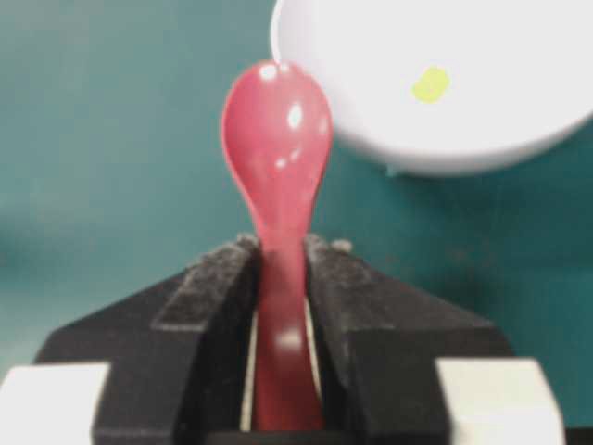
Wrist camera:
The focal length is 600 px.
1. Need to know the nearer one: the spot at pixel (575, 95) or the spot at pixel (149, 207).
a. the spot at pixel (149, 207)
b. the spot at pixel (575, 95)
b
2. What distance is the spot at pixel (17, 302) from the camera at?
a. 0.302 m
b. 0.573 m
a
3. distance from camera to the spot at pixel (389, 386)?
a. 0.124 m
b. 0.075 m
b
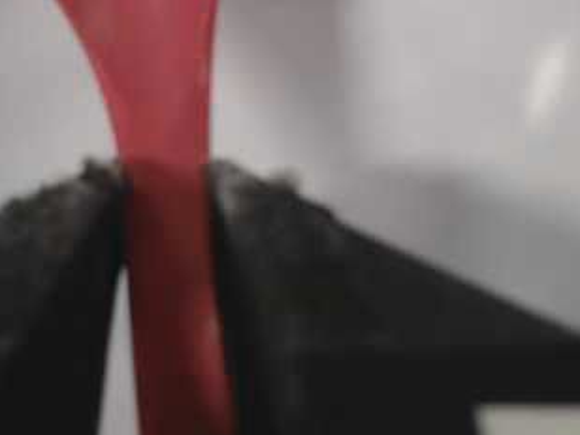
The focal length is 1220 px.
4. Need to know the nearer one: the spot at pixel (371, 189) or the spot at pixel (554, 426).
a. the spot at pixel (371, 189)
b. the spot at pixel (554, 426)
b
5. What distance is the spot at pixel (488, 140) from the camera at?
a. 0.352 m
b. 0.181 m
b
6. distance from camera to the spot at pixel (170, 96)?
a. 0.255 m
b. 0.383 m
c. 0.170 m
c
